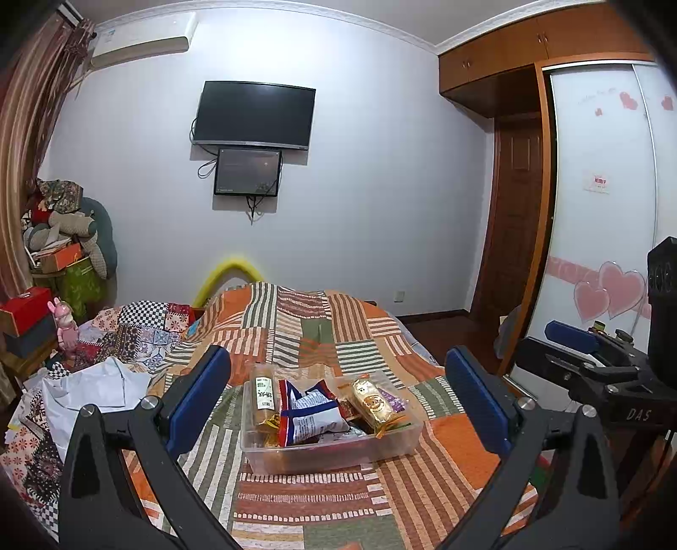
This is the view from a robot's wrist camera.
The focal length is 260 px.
<question>Say the depth of the gold pack seen at <372, 402>.</question>
<answer>Roughly 0.33m.</answer>
<question>In terms of distance to the camera, which is greater: the blue-and-white bag seen at <311, 413> or the TV seen at <254, 115>?</question>
<answer>The TV, by depth.</answer>
<question>Tell me the distance from the camera to point <364, 255>.</question>
<answer>The depth is 1.89m.</answer>
